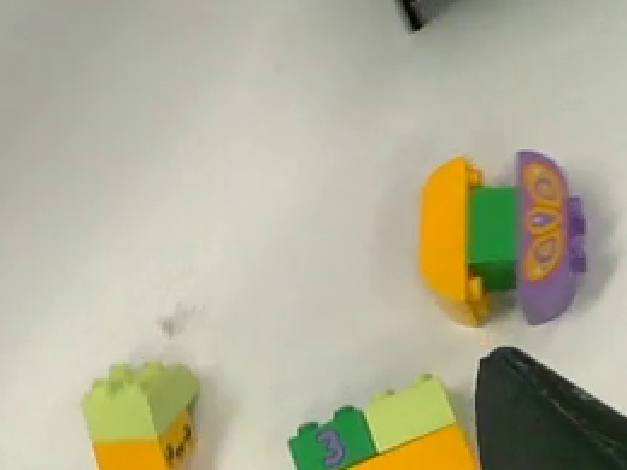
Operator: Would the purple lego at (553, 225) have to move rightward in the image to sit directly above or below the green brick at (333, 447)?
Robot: no
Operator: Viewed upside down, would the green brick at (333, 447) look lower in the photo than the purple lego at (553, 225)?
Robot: no
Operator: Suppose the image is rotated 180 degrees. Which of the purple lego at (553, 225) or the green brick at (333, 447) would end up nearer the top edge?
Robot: the green brick
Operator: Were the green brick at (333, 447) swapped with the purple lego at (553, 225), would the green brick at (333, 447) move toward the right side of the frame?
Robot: yes
